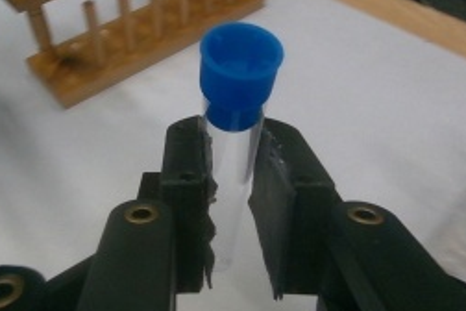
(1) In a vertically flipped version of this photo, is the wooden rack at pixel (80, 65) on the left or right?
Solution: Left.
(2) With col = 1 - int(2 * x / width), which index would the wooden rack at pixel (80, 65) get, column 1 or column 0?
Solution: Column 1.
